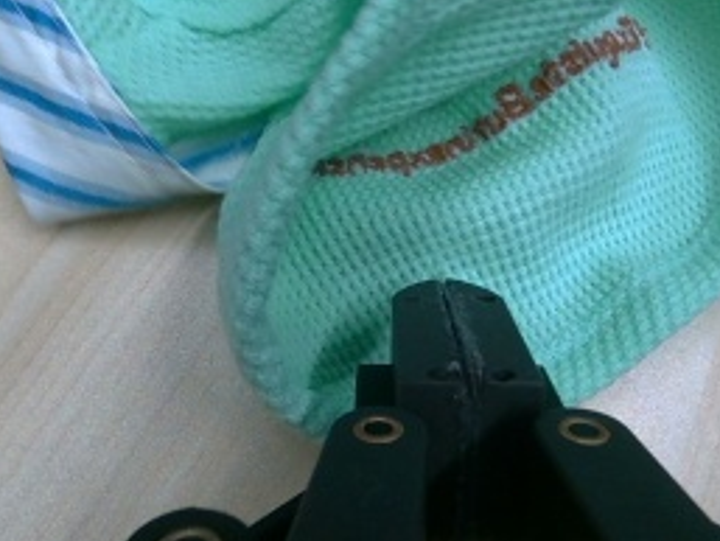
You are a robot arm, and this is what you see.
### What's the depth of point (68,295) in this frame? A rough figure will do.
around 0.12 metres

### Estimate depth: the green hem seen at (275,351). A rough figure will do.
around 0.09 metres

### Estimate depth: point (603,320). A rough figure will do.
around 0.11 metres

### From the viewpoint of this shot, is point (550,155) under 0.05 metres away? Return a boolean.
false

### From the camera's point of view, is point (169,301) or point (682,65) farther away?
point (682,65)

